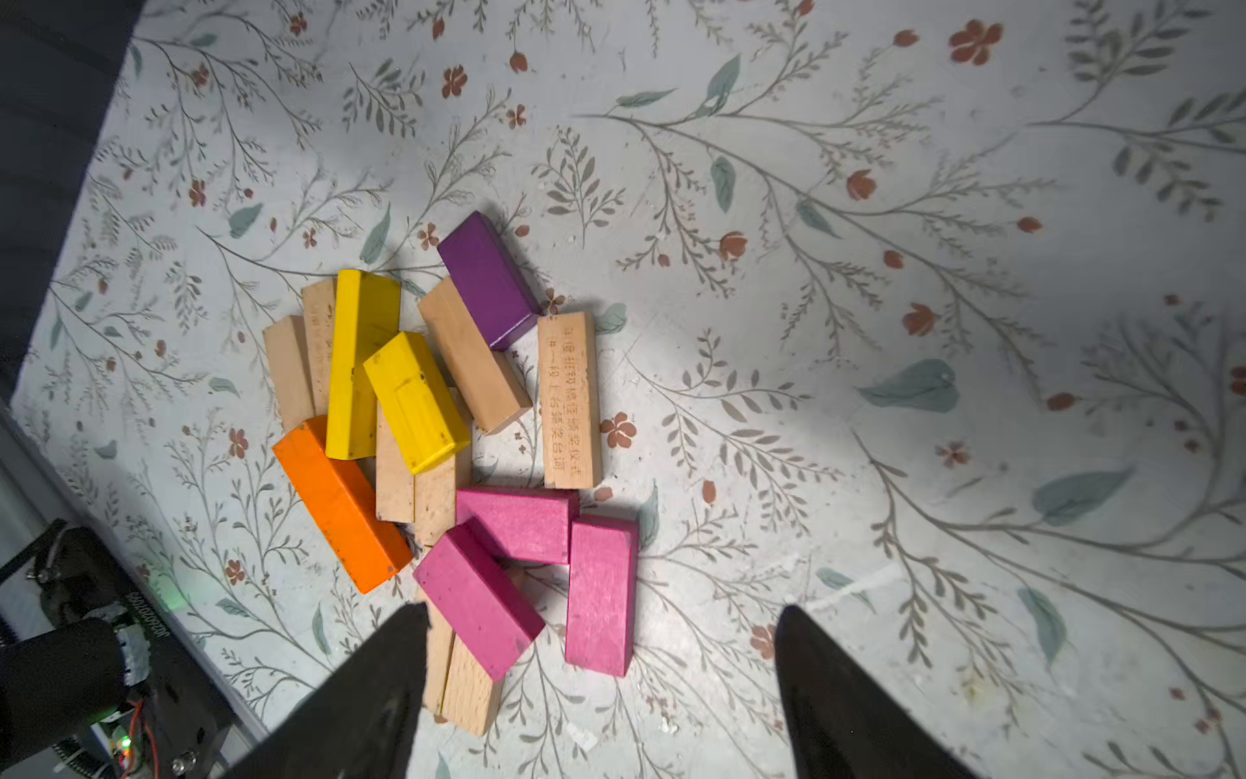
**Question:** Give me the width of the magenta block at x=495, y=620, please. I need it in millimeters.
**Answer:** ~33 millimeters

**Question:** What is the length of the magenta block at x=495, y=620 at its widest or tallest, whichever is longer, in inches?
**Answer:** ~2.3 inches

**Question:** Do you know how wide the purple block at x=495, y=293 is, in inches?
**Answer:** ~1.3 inches

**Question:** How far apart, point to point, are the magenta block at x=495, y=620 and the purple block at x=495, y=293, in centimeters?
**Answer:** ~14.1 centimeters

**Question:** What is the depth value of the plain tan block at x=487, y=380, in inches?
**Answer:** ~8.5 inches

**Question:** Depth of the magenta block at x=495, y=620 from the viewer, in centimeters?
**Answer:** ~19.4 centimeters

